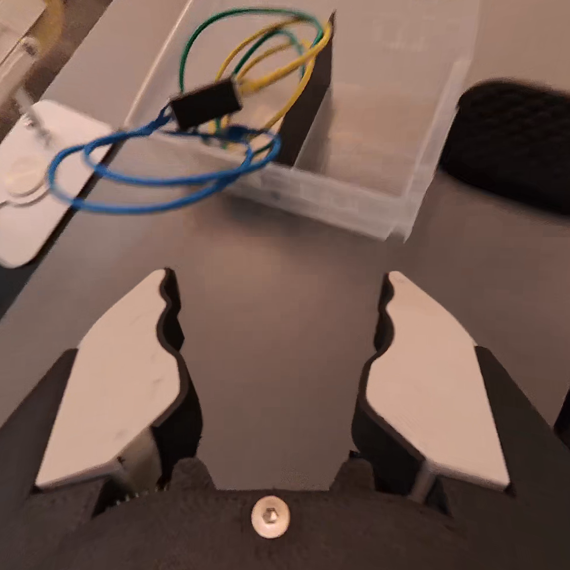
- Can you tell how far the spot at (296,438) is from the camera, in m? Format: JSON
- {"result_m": 0.317}
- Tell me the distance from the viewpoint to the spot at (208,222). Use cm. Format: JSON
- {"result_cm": 39.3}
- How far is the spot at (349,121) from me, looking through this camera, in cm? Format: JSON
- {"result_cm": 39.8}
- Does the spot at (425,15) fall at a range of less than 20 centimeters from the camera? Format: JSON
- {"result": false}
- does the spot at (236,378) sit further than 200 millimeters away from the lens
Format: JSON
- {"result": true}
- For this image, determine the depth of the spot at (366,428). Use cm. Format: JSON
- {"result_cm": 7.4}
